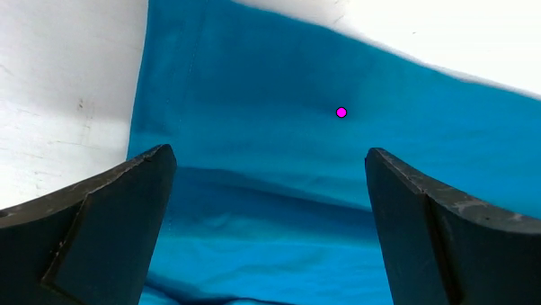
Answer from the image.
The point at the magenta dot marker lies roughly 4 centimeters from the fingertips.
